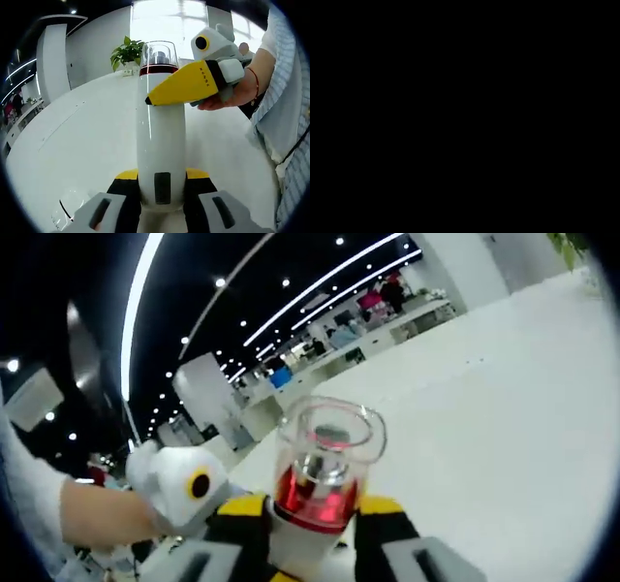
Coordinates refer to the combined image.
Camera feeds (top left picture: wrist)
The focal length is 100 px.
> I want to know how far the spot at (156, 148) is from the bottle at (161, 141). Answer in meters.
0.006 m
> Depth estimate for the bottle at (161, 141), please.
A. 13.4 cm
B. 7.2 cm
B. 7.2 cm
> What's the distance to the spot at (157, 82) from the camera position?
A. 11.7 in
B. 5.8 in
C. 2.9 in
C. 2.9 in
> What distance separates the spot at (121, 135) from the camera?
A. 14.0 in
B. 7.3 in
B. 7.3 in
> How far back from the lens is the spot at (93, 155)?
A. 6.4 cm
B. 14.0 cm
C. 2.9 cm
B. 14.0 cm
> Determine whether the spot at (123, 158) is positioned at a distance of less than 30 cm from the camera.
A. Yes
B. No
A. Yes
